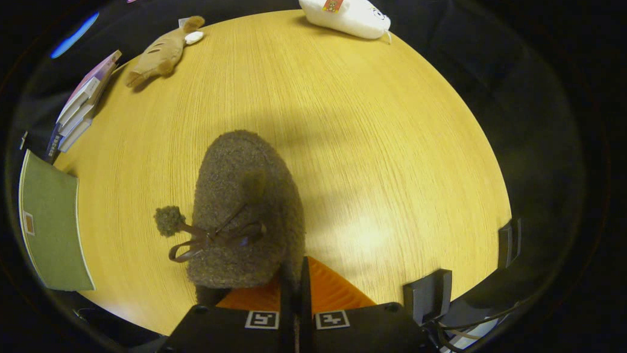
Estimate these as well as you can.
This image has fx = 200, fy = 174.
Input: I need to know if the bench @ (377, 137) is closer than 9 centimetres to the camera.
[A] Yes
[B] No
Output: B
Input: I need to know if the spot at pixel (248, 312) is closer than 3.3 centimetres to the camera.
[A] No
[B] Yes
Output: A
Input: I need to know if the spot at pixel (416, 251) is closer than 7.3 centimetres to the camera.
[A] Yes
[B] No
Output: B
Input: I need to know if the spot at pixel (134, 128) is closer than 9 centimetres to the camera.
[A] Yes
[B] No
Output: B
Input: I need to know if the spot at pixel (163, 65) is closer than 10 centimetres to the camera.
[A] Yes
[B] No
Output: B
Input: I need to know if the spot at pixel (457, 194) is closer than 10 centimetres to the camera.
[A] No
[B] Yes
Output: A
